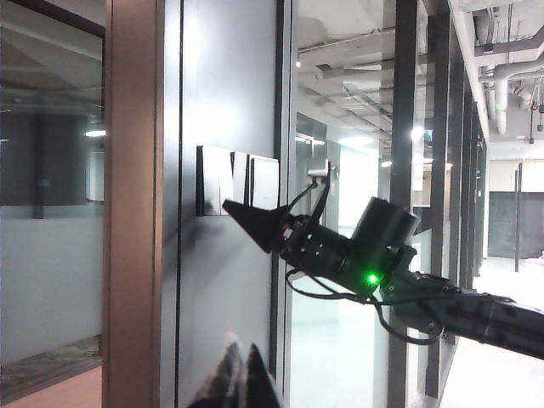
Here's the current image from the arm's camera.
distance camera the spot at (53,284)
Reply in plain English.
Relative to the camera, the spot at (53,284) sits at a depth of 2.81 m.
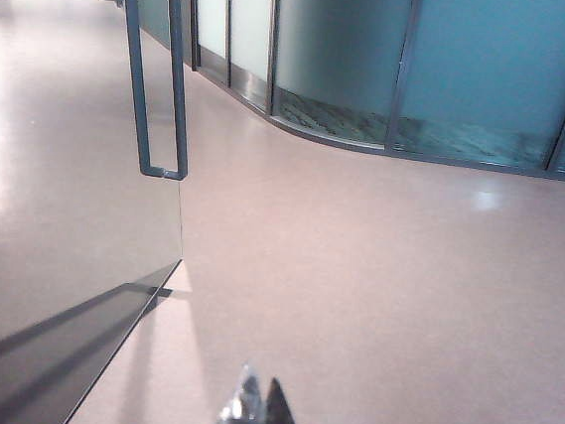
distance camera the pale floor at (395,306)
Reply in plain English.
Relative to the camera, the pale floor at (395,306) sits at a depth of 1.52 m.
